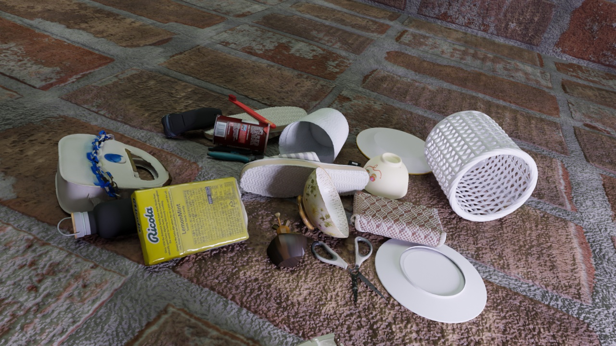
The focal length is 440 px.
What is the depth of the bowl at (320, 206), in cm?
84.4
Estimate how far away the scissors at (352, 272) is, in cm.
79.2
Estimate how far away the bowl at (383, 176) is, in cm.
101.9
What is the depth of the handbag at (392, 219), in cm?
89.6
